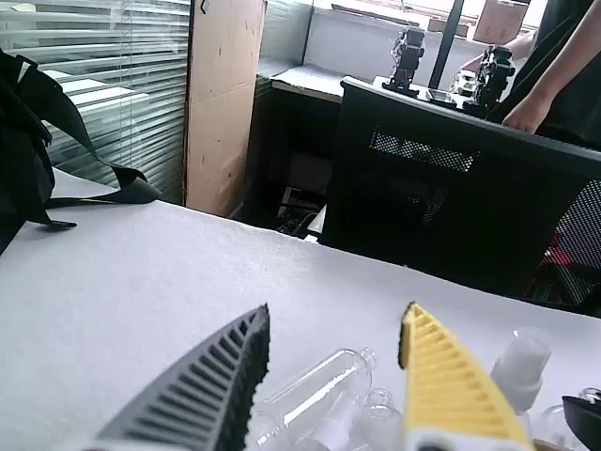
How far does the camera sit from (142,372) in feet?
1.066

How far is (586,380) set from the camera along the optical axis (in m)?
0.412
